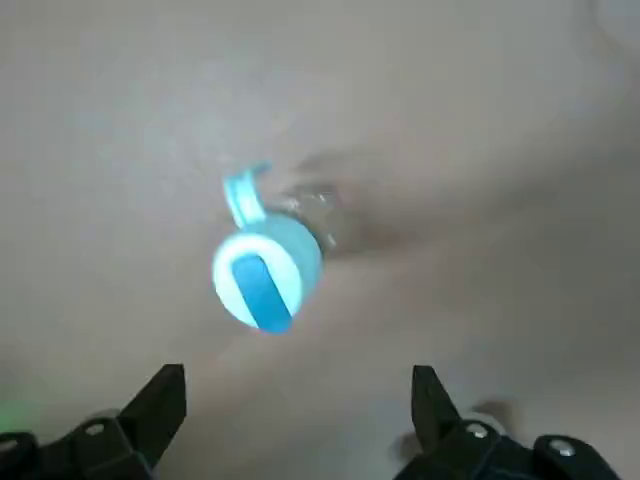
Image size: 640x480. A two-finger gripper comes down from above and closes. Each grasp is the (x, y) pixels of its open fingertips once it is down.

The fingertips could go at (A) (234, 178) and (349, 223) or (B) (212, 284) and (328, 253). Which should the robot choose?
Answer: B

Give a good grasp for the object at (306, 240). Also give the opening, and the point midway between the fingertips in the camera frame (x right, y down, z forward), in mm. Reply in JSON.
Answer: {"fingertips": [[211, 256], [320, 243]], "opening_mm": 74, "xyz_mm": [-37, 3, 256]}

